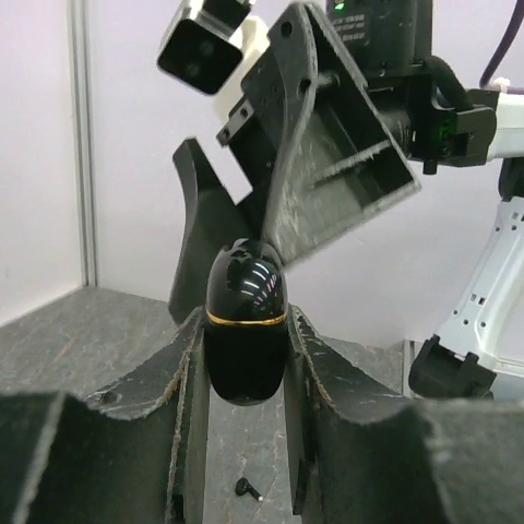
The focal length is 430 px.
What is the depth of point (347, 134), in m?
0.195
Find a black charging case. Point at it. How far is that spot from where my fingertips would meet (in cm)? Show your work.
Where the fingertips would meet: at (250, 317), depth ≈ 14.9 cm
Black charging case: at (246, 311), depth ≈ 12.3 cm
Forward = object depth − fingertip depth = 12.3 − 14.9 = -2.6 cm
Right of the fingertips ≈ -0.1 cm
Down from the fingertips ≈ -0.5 cm
Straight-line distance = √(forward² + right² + down²) = √((-2.6)² + (-0.1)² + (-0.5)²) = 2.6 cm
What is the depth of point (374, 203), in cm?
18.5
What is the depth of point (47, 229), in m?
0.890
